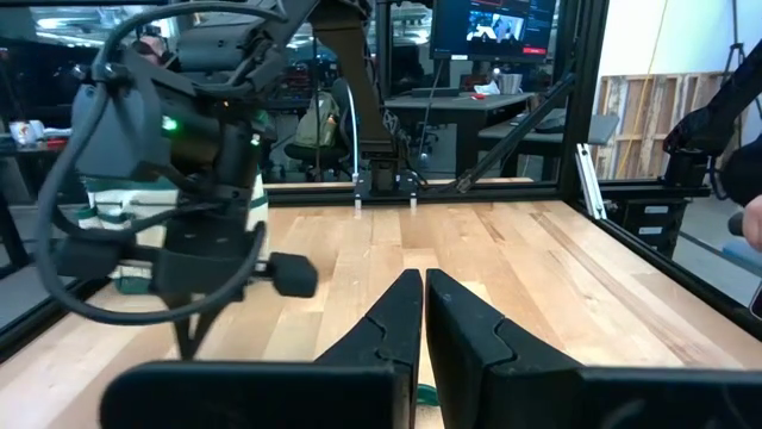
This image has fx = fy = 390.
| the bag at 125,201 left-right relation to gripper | Left. |
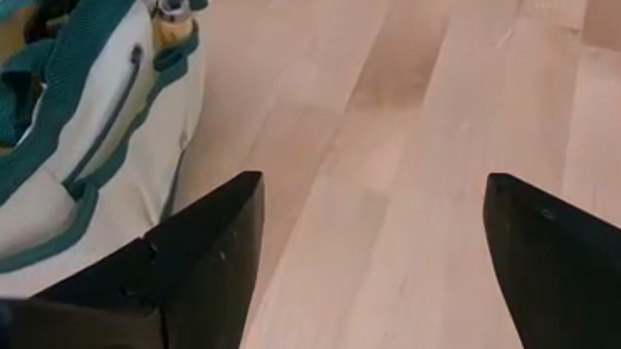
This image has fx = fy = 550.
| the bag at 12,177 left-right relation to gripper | Left. |
